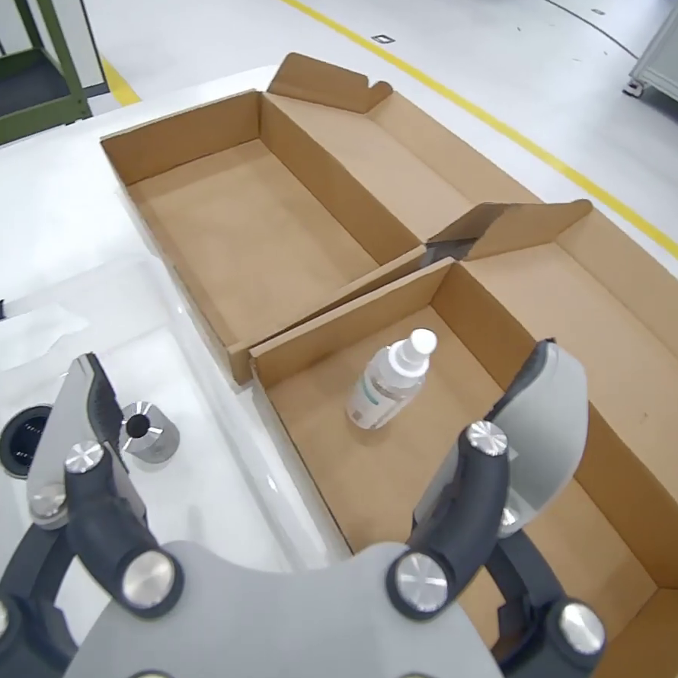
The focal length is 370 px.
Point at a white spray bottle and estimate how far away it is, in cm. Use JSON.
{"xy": [393, 377], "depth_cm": 22.9}
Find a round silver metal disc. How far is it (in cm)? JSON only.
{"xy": [420, 580], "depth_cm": 5.5}
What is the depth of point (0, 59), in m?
0.89
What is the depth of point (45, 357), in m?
0.32
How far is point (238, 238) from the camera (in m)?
0.42
